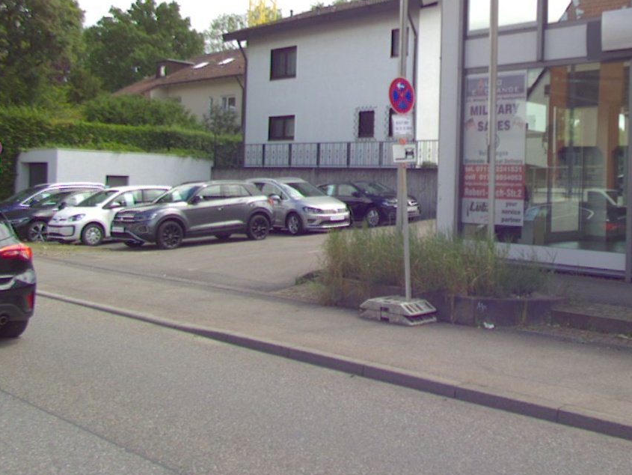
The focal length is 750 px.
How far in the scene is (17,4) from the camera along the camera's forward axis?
31081 millimetres

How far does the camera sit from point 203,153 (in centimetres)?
3526

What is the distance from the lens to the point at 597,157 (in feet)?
49.2

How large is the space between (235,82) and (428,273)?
34682 millimetres

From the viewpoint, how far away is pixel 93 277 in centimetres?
1306

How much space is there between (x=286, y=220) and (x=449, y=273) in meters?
13.3

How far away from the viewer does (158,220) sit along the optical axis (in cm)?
1793

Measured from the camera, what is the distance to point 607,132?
14855 millimetres

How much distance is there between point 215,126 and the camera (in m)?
39.9

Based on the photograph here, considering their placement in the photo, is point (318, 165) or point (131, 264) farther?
point (318, 165)

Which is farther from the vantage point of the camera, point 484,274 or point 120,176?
point 120,176

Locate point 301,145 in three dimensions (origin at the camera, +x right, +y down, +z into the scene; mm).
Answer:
(-573, -3685, 30877)

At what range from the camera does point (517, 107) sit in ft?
35.1

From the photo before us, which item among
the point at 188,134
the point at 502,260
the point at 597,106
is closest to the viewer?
the point at 502,260

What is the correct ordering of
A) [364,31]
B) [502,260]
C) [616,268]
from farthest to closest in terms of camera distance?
1. [364,31]
2. [616,268]
3. [502,260]

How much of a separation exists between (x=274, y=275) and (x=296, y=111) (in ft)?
63.5

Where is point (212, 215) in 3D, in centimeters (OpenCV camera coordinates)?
(-248, -55, 1882)

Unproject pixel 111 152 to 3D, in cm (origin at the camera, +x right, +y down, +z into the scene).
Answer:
(-786, -325, 2997)

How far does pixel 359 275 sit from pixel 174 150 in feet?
85.0

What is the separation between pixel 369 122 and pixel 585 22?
60.2 ft

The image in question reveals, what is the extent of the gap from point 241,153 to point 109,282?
2507 cm

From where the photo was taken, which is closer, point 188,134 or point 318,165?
point 318,165

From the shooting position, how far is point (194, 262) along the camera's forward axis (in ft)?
48.9
